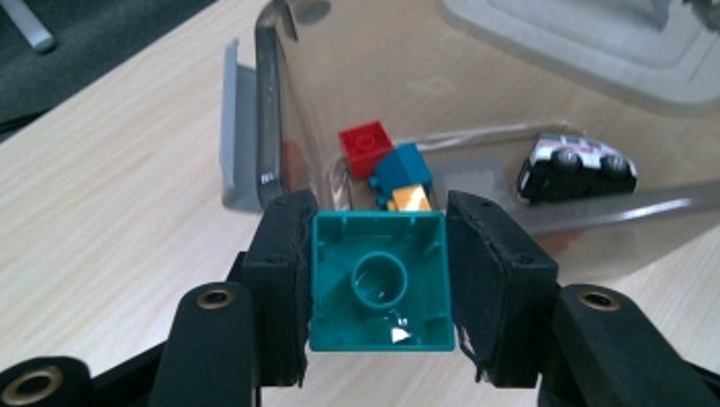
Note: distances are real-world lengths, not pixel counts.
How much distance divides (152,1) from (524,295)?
1754 mm

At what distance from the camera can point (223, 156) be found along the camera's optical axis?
180 mm

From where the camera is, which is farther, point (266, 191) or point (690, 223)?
point (690, 223)

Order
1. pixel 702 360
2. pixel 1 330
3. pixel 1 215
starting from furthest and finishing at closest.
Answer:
1. pixel 1 215
2. pixel 1 330
3. pixel 702 360

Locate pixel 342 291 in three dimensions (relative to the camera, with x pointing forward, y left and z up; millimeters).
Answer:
(100, 4, -20)

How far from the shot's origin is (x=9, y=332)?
277mm

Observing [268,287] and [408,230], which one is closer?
[268,287]

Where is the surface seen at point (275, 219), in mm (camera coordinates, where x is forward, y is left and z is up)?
(92, 18, -3)

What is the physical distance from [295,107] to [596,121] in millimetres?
234

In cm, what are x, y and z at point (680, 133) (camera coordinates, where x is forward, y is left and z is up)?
(33.4, -23.5, 5.1)

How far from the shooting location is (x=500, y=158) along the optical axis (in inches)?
12.87

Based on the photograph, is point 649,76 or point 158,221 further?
point 649,76

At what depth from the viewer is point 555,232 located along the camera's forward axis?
0.159m

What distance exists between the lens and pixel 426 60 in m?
0.305

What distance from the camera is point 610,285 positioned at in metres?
0.277

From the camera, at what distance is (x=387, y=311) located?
3.76 inches

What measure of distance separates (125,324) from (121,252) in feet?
0.175

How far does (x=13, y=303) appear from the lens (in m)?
0.287

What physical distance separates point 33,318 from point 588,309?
1.095ft

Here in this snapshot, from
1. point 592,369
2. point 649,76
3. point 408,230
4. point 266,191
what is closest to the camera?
point 592,369

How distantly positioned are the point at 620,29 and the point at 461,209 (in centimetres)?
34.3

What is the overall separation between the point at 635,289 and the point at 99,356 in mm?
332

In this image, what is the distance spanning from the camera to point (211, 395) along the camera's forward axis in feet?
0.167
